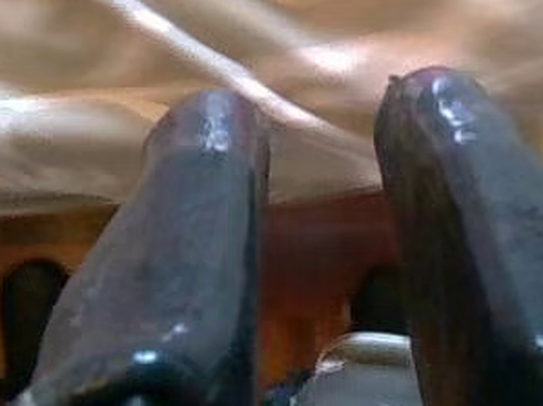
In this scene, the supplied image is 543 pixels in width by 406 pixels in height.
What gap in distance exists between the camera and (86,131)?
269 millimetres

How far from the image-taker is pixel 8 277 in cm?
69.4

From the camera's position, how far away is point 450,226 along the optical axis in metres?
0.067

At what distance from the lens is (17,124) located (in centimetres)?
26.6

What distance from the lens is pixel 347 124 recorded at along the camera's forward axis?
10.69 inches

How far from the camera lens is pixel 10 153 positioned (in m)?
0.275

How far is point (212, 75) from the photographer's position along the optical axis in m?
0.254

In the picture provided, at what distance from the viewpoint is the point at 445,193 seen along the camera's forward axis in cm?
6.9
